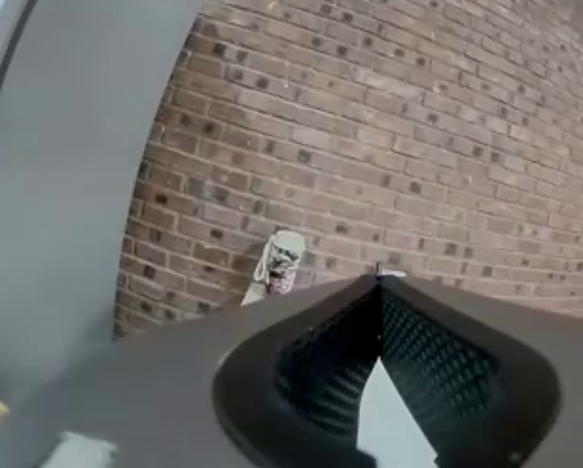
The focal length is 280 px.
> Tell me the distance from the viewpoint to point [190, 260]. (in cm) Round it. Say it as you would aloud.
eighty-nine centimetres
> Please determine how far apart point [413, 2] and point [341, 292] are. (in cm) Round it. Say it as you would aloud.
one hundred one centimetres
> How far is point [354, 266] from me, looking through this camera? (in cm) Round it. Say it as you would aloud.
eighty-eight centimetres
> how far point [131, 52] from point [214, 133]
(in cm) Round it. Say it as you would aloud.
thirty-three centimetres
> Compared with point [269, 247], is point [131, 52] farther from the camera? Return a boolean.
false
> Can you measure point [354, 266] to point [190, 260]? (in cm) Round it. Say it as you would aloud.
forty-eight centimetres
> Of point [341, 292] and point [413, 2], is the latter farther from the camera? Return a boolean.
true
